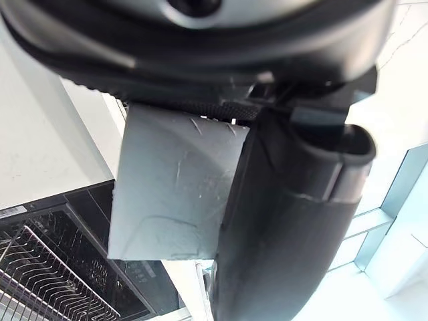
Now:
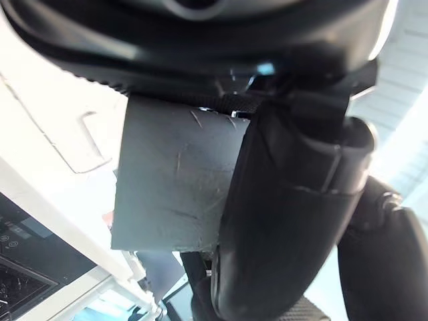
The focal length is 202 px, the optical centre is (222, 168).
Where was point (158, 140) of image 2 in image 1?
moved
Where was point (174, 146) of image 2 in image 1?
moved
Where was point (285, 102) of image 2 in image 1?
on the gripper
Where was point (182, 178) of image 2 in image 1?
moved
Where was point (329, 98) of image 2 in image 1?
on the gripper
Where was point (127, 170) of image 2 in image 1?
moved
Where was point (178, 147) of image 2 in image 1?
moved
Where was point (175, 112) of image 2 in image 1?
moved
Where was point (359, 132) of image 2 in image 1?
on the gripper
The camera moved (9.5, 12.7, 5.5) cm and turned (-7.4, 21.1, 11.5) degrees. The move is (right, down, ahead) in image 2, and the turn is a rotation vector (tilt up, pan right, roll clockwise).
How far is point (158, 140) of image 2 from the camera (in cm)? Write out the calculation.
Same point in image 1: it moved, so can't triangulate
Depth: about 7.1 cm
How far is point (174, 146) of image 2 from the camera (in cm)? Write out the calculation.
Same point in image 1: it moved, so can't triangulate
Depth: about 7.2 cm
